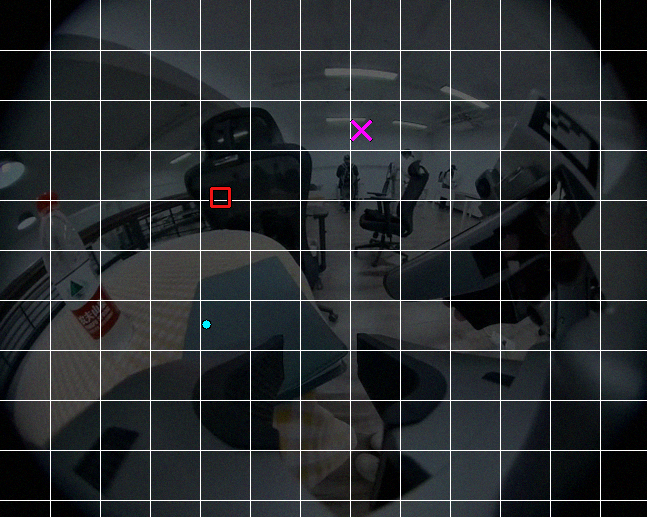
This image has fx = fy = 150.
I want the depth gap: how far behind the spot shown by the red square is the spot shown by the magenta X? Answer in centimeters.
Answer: about 337.0 cm
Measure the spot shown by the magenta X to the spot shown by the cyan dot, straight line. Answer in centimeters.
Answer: about 571.6 cm
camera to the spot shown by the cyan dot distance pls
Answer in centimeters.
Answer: about 14.3 cm
